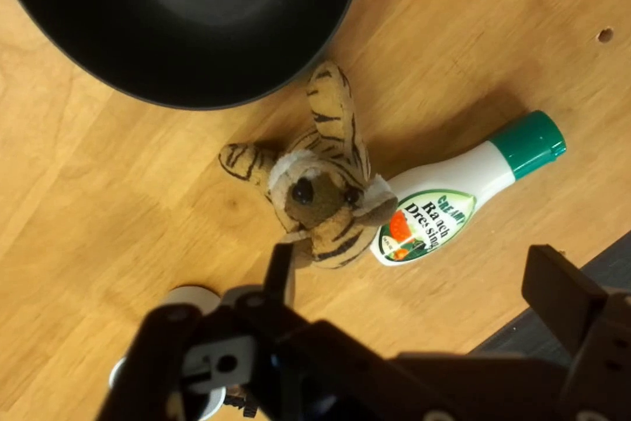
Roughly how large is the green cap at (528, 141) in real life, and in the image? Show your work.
True size ≈ 3.4 cm
Endpoints: (515, 121), (543, 165)
Size in the image = √((543 - 515)² + (165 - 121)²) = 52 px
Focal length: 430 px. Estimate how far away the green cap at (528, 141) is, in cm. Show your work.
Depth = focal length · true size / size in the image = 430 · 3.4 / 52 = 28.1 cm
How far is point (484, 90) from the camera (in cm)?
29.6
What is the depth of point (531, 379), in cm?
8.9
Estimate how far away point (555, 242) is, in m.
0.36
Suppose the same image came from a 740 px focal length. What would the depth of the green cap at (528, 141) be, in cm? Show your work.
Depth = focal length · true size / size in the image = 740 · 3.4 / 52 = 48.4 cm
